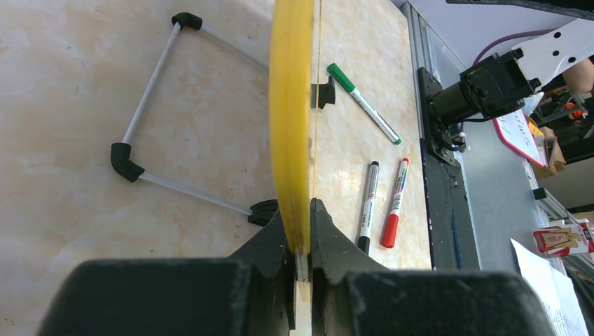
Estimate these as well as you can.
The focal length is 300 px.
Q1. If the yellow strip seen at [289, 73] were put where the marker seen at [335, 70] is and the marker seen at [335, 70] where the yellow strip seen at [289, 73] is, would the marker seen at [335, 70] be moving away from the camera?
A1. no

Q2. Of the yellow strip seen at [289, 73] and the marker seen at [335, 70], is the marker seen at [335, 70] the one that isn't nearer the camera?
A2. yes

